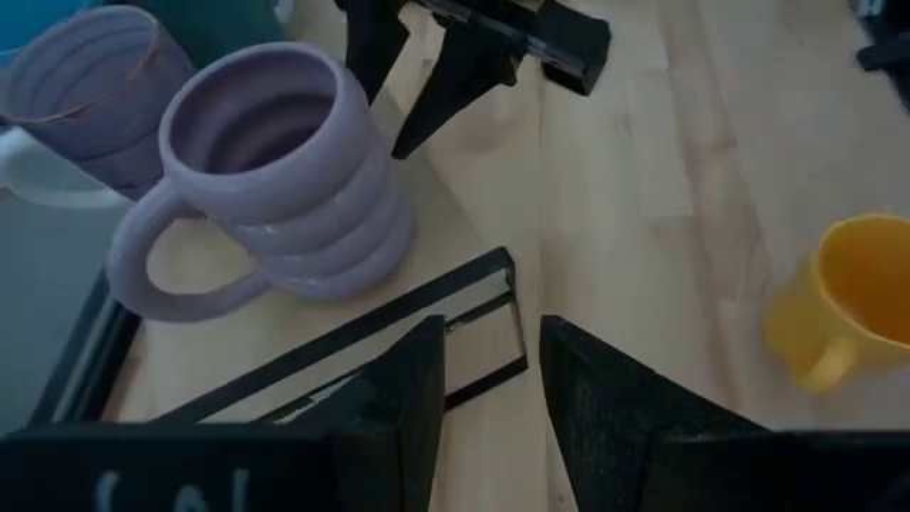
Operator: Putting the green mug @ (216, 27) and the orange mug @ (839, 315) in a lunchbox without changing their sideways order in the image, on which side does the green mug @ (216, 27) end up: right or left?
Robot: left
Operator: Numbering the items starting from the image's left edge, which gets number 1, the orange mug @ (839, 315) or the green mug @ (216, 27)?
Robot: the green mug
